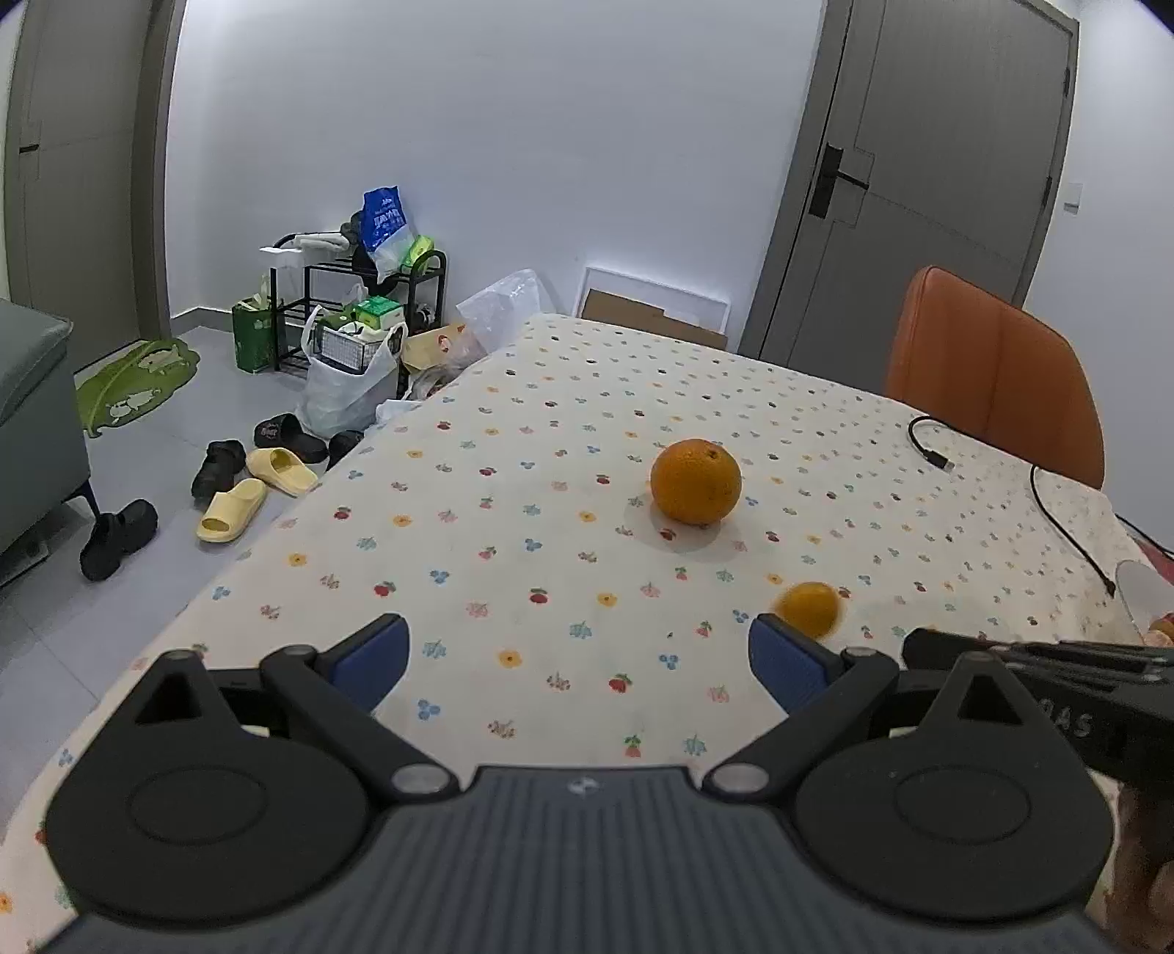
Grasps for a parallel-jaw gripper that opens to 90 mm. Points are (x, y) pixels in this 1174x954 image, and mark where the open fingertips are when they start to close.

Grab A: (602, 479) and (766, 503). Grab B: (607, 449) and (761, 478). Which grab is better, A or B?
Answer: A

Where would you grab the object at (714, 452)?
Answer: [[615, 498], [757, 502]]

